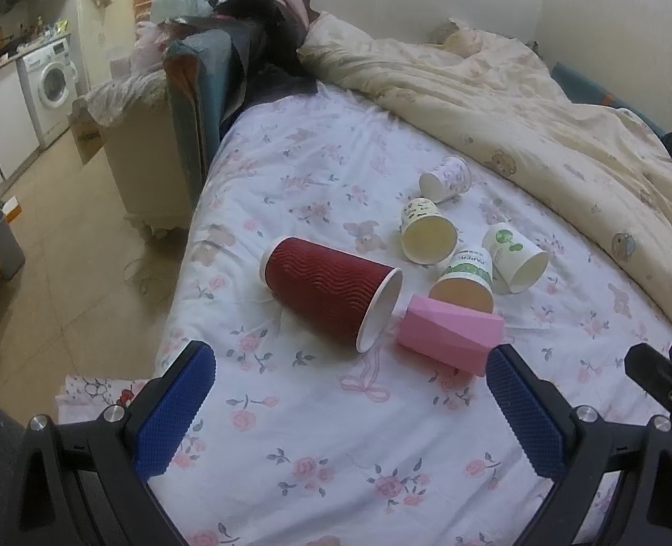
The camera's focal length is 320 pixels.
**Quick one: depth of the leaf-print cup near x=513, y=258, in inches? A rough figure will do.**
14

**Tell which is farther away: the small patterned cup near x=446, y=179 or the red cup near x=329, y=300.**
small patterned cup

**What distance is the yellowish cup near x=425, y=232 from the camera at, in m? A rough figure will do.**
0.37

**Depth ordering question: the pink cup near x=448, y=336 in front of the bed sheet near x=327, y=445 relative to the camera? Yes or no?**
no

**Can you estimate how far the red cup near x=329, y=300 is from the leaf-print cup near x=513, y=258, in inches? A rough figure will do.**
10

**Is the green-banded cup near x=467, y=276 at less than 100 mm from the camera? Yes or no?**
no

